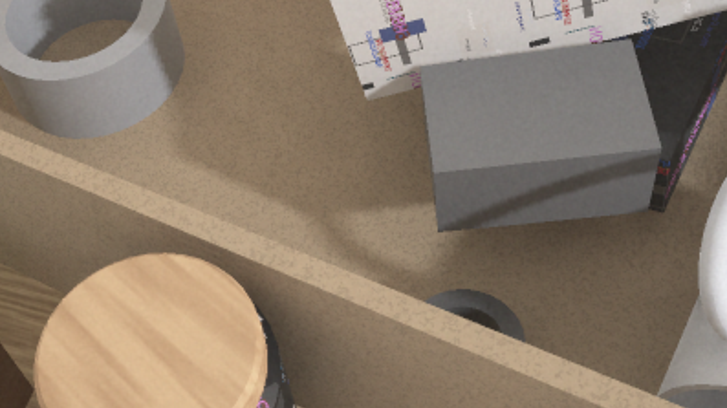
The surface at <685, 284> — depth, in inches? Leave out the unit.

19.6

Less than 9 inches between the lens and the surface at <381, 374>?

No.

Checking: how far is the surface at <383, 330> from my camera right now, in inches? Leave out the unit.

14.7

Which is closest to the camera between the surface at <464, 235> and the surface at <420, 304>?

surface at <420, 304>

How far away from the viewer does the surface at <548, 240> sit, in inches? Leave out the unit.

20.3

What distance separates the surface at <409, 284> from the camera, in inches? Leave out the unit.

19.9

